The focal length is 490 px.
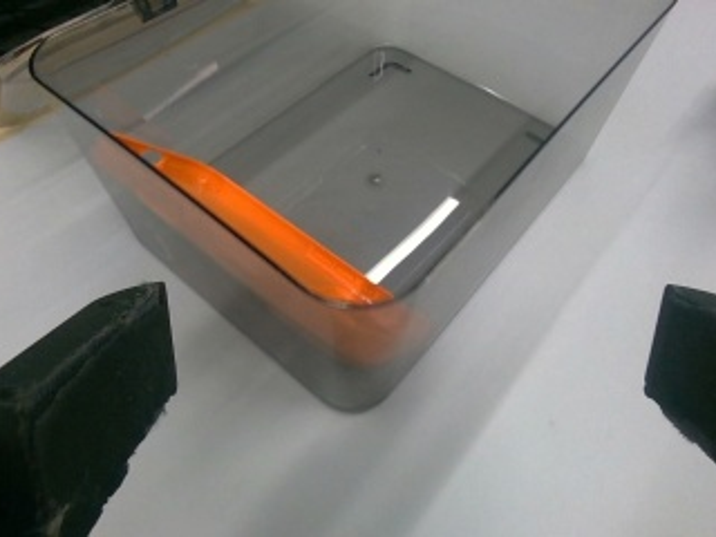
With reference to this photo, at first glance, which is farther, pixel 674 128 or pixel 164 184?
pixel 674 128

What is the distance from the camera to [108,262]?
0.25m

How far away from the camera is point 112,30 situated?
201mm

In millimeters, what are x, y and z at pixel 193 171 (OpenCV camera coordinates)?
(-88, -52, 261)

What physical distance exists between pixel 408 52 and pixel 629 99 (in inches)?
6.10

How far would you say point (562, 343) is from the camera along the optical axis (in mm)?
229

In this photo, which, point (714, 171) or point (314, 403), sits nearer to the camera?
point (314, 403)

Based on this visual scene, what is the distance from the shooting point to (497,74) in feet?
1.04

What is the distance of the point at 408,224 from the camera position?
26.2 centimetres

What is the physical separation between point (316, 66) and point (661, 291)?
0.25m

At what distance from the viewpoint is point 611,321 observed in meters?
0.23

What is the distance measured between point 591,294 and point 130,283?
9.08 inches

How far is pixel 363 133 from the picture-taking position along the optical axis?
0.30 m

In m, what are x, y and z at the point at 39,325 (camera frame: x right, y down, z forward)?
(-0.149, 0.027, 0.228)

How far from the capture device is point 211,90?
0.31 meters

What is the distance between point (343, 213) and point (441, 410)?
11.6 cm

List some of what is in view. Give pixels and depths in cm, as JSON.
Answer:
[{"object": "bin", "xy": [363, 144], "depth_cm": 29.4}]

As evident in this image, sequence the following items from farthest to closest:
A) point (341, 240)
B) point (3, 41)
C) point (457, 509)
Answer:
point (3, 41)
point (341, 240)
point (457, 509)
